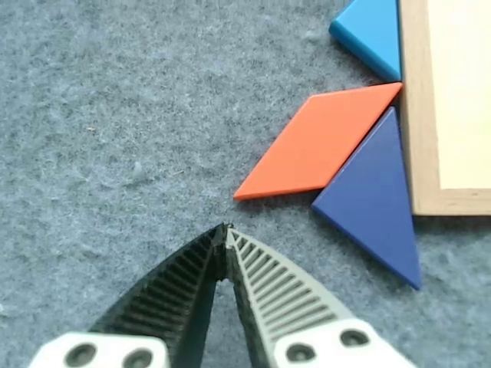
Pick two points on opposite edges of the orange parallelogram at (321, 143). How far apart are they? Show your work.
True span ≈ 2.5 cm
Endpoints: (290, 119), (344, 161)
Span in the image = √((344 − 290)² + (161 − 119)²) = 68 px
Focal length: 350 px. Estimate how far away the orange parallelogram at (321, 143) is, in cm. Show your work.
Depth = focal length × true span / span in the image = 350 × 2.5 / 68 = 12.9 cm
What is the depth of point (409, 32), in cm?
12.7
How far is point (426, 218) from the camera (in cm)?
12.8
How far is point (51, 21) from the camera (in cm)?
15.5
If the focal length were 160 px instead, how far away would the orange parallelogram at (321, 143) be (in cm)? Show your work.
Depth = focal length × true span / span in the image = 160 × 2.5 / 68 = 5.9 cm
